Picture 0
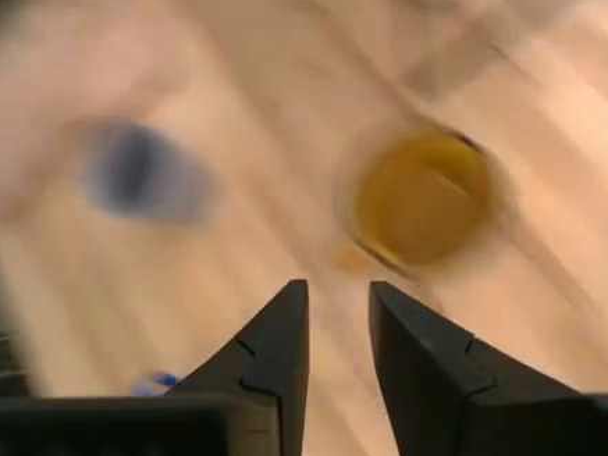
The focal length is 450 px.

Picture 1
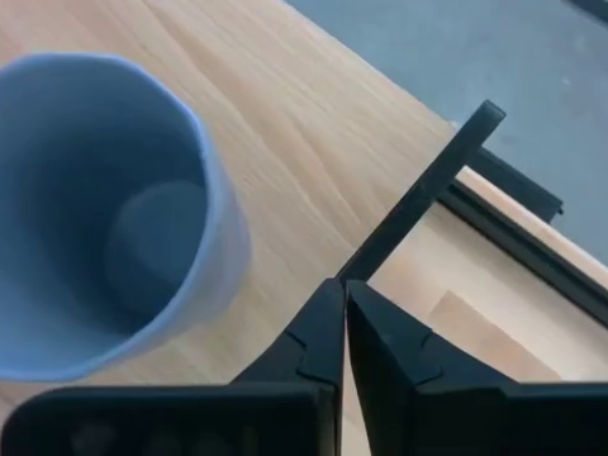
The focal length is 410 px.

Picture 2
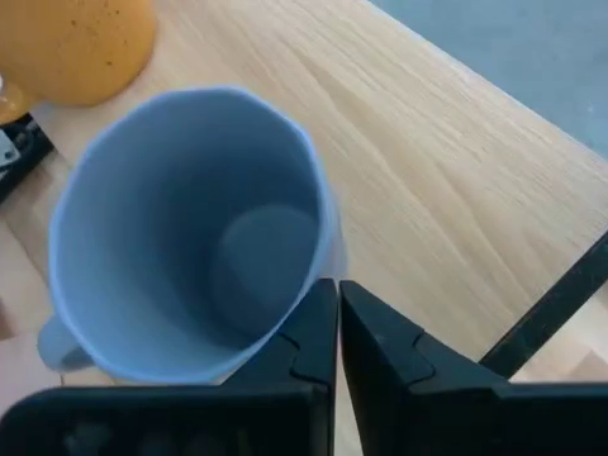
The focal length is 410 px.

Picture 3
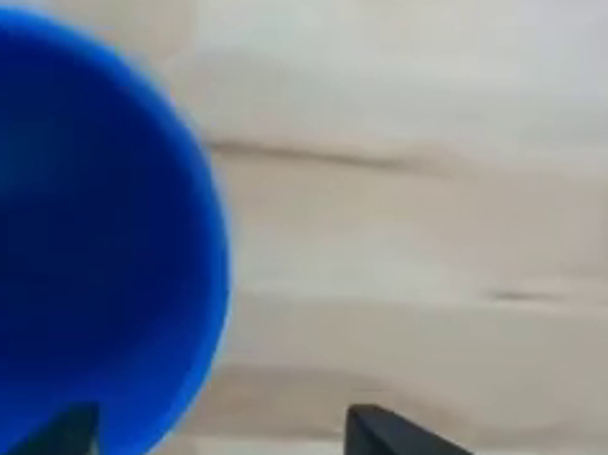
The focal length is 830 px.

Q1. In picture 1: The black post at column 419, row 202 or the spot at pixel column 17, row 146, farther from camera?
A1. the black post at column 419, row 202

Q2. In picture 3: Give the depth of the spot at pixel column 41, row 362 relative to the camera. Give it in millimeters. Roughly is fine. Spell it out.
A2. two hundred millimetres

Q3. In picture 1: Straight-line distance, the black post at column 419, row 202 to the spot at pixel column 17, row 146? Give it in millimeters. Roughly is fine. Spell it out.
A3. one hundred forty-three millimetres

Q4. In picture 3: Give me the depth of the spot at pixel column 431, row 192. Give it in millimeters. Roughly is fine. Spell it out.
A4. two hundred forty millimetres

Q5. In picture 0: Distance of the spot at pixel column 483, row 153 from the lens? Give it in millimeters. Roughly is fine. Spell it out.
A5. four hundred nine millimetres

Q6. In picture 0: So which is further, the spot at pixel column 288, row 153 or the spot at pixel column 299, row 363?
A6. the spot at pixel column 288, row 153

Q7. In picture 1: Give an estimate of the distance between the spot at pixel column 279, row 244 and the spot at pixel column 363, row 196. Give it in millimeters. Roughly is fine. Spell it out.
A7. forty-seven millimetres

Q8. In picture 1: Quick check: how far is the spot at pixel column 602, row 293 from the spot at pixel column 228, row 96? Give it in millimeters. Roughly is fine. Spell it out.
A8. three hundred sixteen millimetres

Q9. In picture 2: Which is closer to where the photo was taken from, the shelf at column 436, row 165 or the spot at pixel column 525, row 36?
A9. the shelf at column 436, row 165

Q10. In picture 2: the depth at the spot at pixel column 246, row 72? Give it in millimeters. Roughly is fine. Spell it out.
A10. two hundred forty-one millimetres

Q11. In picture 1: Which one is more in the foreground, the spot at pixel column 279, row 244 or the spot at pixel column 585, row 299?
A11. the spot at pixel column 279, row 244

